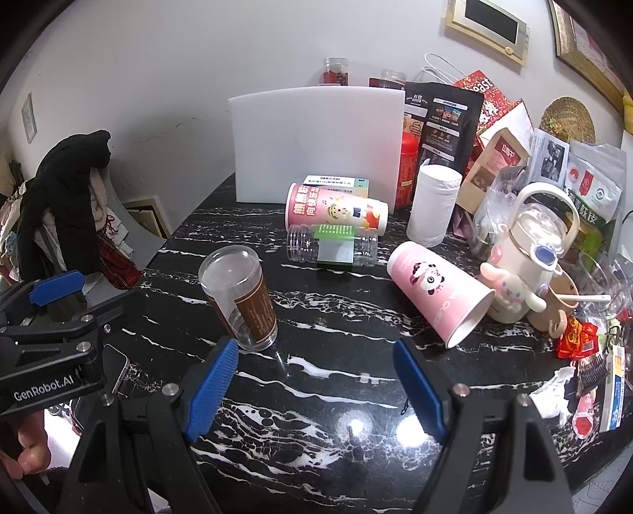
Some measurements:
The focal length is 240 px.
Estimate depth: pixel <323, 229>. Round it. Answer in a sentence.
The image puts pixel <323, 229> at a depth of 0.35 m.

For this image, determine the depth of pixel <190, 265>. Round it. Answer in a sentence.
In this image, the depth of pixel <190, 265> is roughly 0.40 m.

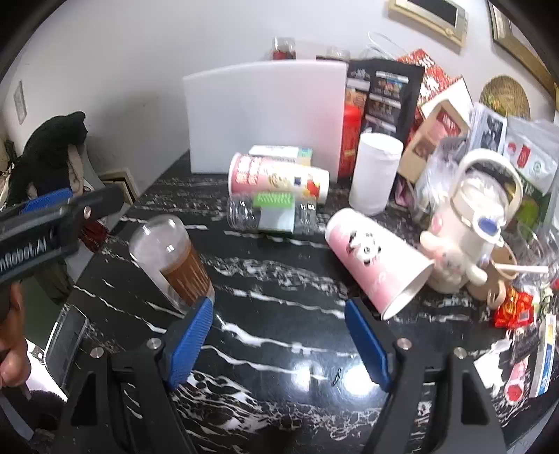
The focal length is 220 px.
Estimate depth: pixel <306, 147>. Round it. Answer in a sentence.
The image puts pixel <306, 147> at a depth of 0.40 m.

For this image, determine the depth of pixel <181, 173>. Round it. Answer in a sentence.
In this image, the depth of pixel <181, 173> is roughly 0.51 m.

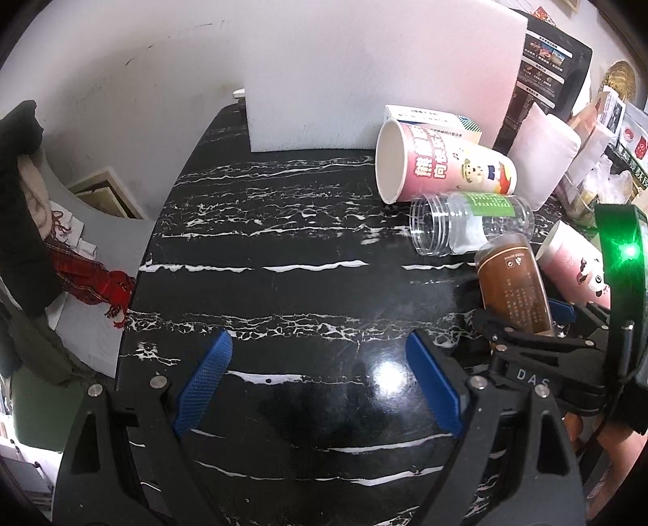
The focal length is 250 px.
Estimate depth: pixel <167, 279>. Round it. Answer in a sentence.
The image puts pixel <167, 279> at a depth of 0.23 m.

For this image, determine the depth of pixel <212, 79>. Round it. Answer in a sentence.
In this image, the depth of pixel <212, 79> is roughly 0.39 m.

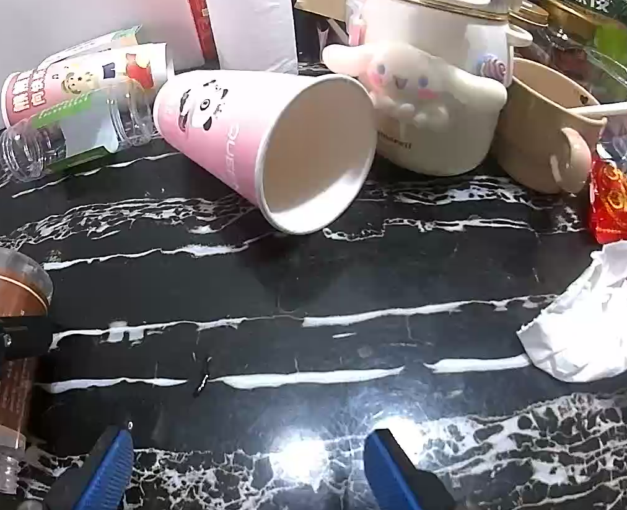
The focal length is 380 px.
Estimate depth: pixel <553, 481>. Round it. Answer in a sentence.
The image puts pixel <553, 481> at a depth of 0.13 m.

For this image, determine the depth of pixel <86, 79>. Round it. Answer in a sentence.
In this image, the depth of pixel <86, 79> is roughly 0.28 m.

